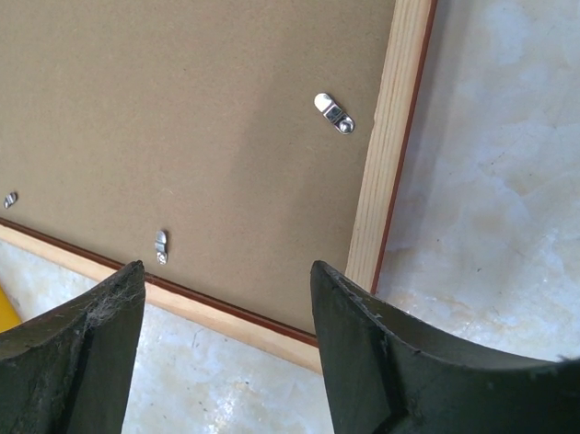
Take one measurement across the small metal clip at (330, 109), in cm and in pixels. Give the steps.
True size ≈ 2.5 cm
Opposite edges: (316, 95), (351, 131)
Apparent size = √((351 − 316)² + (131 − 95)²) = 50 px
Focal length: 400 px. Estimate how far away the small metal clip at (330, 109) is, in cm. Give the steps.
Depth = focal length × true size ÷ apparent size = 400 × 2.5 ÷ 50 = 20.0 cm
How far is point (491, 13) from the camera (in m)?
0.16
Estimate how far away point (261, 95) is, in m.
0.21
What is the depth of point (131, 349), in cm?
12.5
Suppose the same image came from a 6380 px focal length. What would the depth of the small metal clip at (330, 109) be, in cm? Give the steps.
Depth = focal length × true size ÷ apparent size = 6380 × 2.5 ÷ 50 = 319.0 cm
